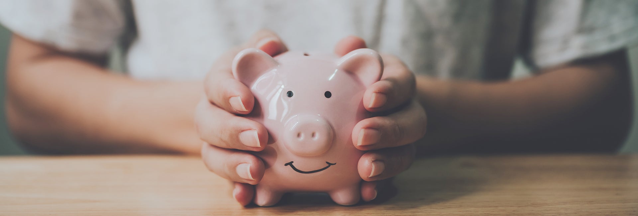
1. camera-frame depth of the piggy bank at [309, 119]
24.9 centimeters
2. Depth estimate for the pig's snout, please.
24.7 centimeters
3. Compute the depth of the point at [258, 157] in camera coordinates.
26.4 centimeters
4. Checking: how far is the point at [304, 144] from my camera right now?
24.9 centimeters
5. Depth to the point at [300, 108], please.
25.4 centimeters
